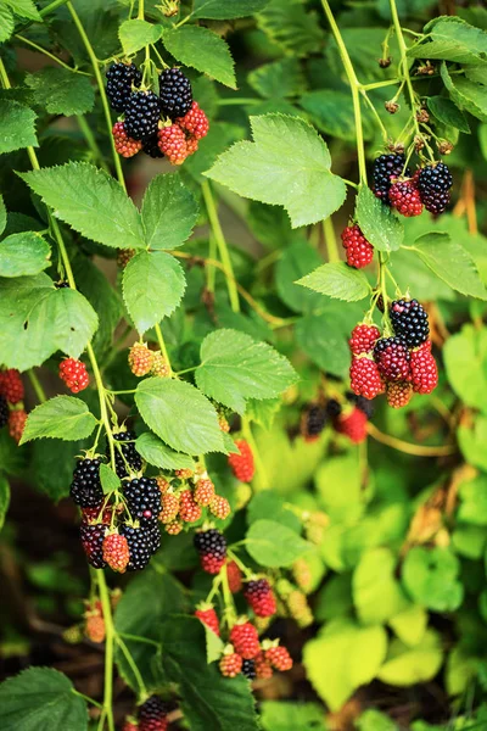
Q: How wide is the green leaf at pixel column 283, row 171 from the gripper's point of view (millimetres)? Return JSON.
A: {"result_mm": 58}
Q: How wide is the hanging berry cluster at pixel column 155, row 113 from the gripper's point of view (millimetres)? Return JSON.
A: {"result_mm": 48}
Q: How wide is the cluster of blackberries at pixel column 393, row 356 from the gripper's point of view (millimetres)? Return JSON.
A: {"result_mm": 44}
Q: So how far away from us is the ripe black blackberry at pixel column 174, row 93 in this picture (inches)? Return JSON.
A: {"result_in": 22.4}
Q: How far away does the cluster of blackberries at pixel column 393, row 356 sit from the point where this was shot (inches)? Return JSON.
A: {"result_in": 22.2}
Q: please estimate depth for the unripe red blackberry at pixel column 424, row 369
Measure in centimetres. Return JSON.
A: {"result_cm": 56.6}
